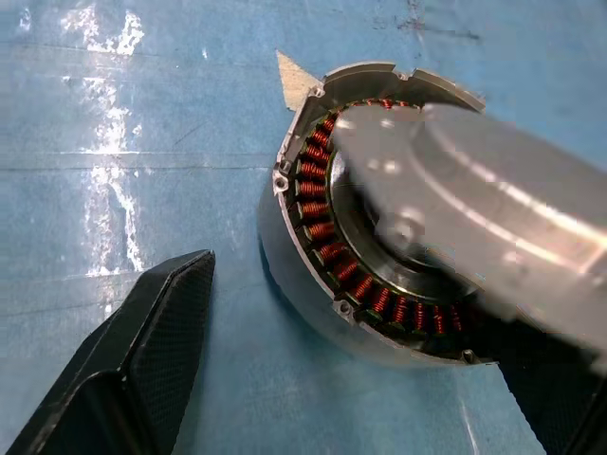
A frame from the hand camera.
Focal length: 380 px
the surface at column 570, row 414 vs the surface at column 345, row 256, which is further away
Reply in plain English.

I think the surface at column 345, row 256.

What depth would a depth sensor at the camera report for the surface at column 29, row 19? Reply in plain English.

Roughly 4.7 inches from the viewpoint.

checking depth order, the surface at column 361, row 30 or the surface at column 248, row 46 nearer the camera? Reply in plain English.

The surface at column 248, row 46 is nearer the lens.

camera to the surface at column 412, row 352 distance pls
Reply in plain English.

3.2 inches from the camera.

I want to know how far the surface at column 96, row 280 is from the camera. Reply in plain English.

The surface at column 96, row 280 sits about 3.8 inches away.

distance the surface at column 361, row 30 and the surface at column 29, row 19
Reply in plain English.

5.1 inches or so.

